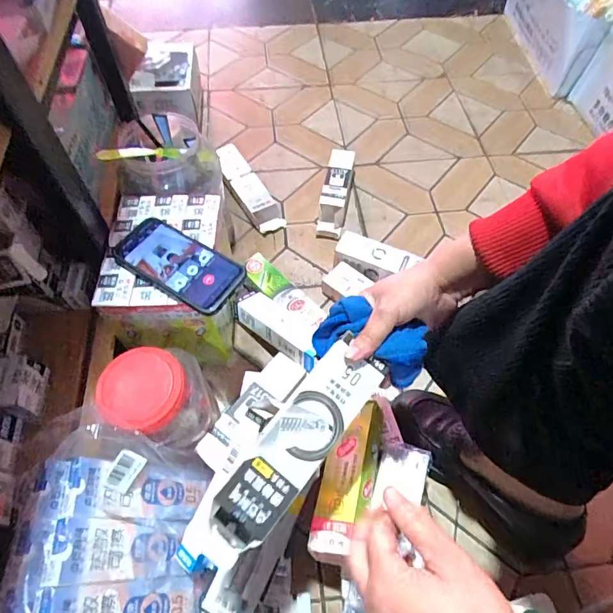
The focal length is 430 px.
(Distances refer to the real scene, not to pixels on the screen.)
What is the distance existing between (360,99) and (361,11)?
553 mm

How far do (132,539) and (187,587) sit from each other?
9.3 centimetres

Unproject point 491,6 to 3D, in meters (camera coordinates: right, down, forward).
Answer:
(0.508, -0.824, 1.189)

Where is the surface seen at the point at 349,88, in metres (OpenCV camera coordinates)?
(0.105, -0.528, 1.051)

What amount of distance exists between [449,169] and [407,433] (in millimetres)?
565

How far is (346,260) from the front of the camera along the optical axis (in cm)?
71.9

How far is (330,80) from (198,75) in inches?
12.52

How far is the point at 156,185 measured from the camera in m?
0.629

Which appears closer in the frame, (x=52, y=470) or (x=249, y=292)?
(x=52, y=470)

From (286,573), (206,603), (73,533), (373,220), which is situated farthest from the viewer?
(373,220)

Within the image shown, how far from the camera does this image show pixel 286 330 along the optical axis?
2.052 ft

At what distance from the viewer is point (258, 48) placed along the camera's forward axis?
1138 mm

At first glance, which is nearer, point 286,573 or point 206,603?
point 206,603

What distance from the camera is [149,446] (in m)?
0.464

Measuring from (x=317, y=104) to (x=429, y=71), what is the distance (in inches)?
11.56

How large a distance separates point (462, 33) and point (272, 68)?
530mm

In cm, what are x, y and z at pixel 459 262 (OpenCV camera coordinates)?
(13.9, -4.0, 39.3)

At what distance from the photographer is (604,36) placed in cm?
86.5

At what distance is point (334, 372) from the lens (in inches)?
15.94

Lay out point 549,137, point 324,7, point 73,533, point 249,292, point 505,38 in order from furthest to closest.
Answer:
point 324,7, point 505,38, point 549,137, point 249,292, point 73,533

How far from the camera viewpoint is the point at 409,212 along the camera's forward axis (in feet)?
2.740

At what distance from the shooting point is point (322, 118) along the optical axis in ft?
3.233
